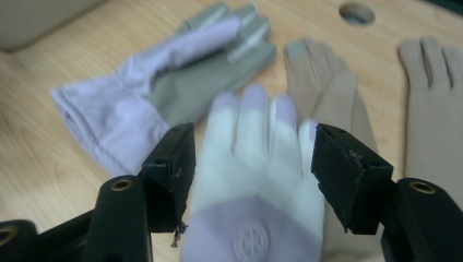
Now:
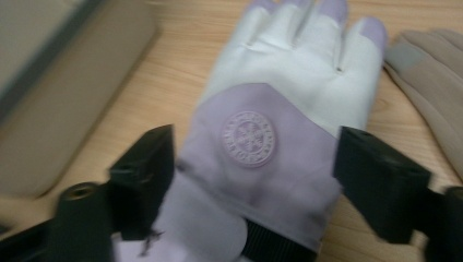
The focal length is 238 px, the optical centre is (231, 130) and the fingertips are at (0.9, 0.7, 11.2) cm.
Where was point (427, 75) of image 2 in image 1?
[300, 65]
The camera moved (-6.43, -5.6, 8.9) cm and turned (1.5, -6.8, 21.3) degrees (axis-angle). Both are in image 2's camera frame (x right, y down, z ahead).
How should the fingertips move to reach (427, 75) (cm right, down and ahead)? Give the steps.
In image 1: (300, 65)
Lens distortion: small
Without the rotation = (300, 65) rotated by (-1.5, 6.8, -21.3) degrees = (302, 43)
Disparity in x = 302 − 427 = -125 px
Pixels from centre = 302 − 231 = 71 px
Depth = (focal length × move right − pixels from centre × move ahead) ÷ disparity = (238 × (-6.43) − 71 × 8.9) ÷ (-125) = (-1530.34 − 631.9) ÷ (-125) = -2162.24 ÷ (-125) = 17.3 cm
Right of the camera ≈ 14.4 cm
Down from the camera ≈ -4.0 cm
Offset = (right, down, depth) − fingertips = (14.4, -4.0, 17.3) − (0.9, 0.7, 11.2) = (13.5, -4.7, 6.1) cm
Between the fingers? no
